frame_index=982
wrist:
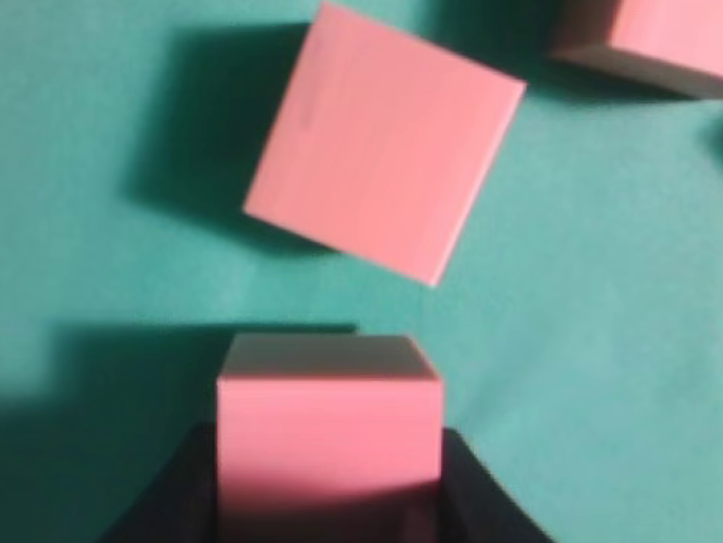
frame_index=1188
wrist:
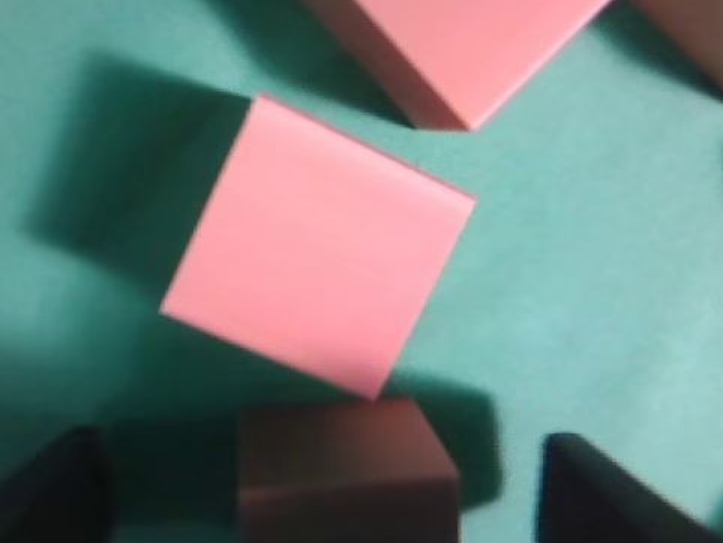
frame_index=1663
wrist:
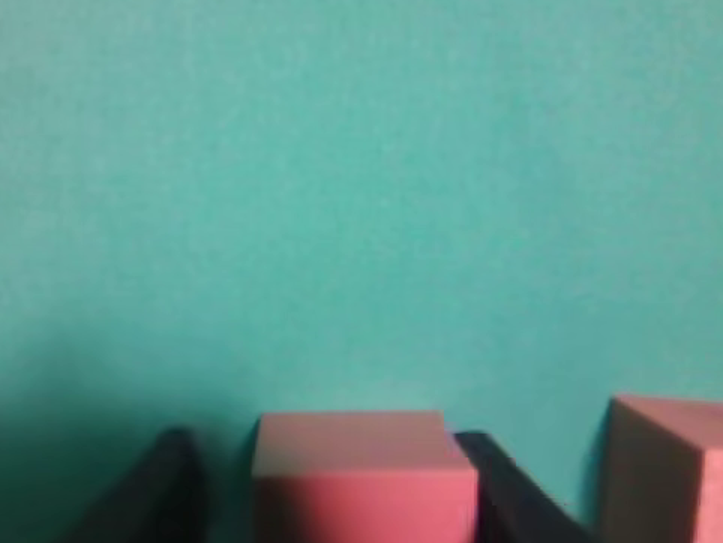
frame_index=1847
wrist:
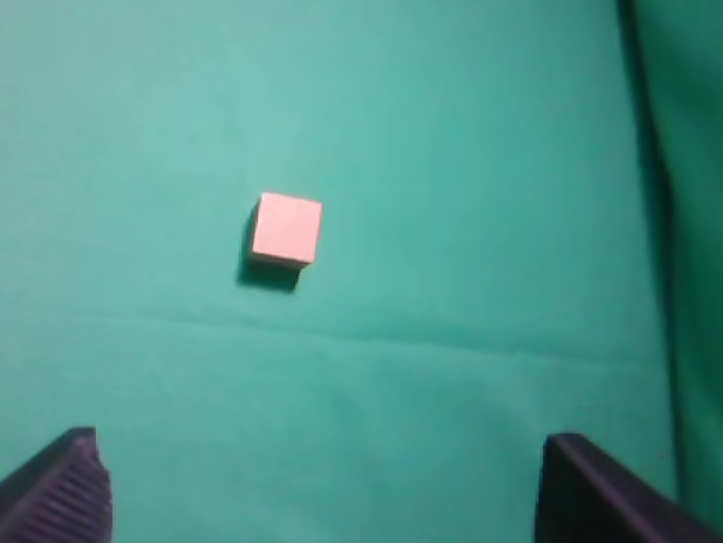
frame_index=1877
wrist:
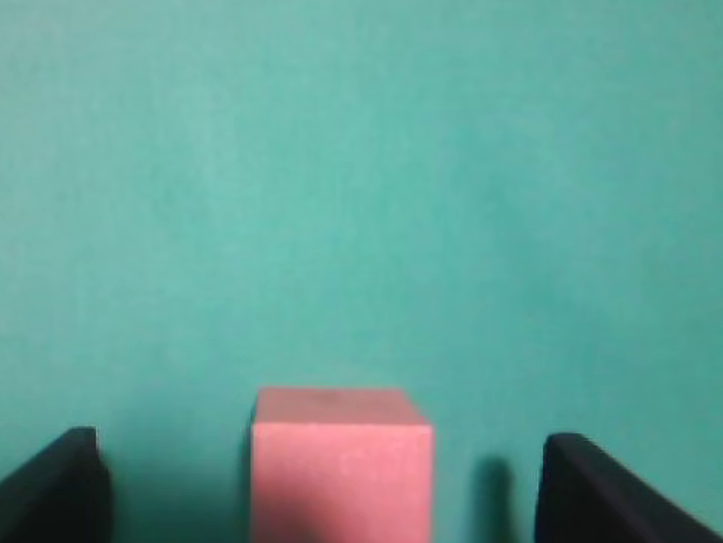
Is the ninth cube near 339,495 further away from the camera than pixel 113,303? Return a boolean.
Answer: False
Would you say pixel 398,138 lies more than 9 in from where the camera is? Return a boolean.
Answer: False
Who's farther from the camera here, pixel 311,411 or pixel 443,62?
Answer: Looks like pixel 443,62.
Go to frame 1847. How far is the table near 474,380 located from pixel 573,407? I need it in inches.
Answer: Somewhere around 2.2 in.
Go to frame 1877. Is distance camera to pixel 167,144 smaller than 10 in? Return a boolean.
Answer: True
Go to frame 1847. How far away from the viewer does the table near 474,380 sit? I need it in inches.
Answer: Looks like 15.3 in.
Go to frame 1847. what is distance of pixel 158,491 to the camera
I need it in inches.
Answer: Around 13.5 in.
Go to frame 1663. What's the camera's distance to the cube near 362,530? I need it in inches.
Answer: 3.8 in, roughly.
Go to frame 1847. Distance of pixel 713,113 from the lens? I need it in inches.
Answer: Somewhere near 15.7 in.
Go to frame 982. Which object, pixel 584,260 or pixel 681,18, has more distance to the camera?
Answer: That's pixel 584,260.
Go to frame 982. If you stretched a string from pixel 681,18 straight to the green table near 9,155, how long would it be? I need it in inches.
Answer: Close to 4.3 in.
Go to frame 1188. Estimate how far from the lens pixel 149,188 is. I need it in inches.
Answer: 4.5 in or so.
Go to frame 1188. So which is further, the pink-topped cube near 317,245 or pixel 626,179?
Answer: That would be pixel 626,179.
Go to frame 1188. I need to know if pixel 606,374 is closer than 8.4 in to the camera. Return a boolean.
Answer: True
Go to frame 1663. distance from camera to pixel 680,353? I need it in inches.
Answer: About 5.1 in from the camera.
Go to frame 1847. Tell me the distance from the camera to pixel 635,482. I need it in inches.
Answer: That's 4.0 in.
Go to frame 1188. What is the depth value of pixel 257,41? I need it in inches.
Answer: It's roughly 4.4 in from the lens.
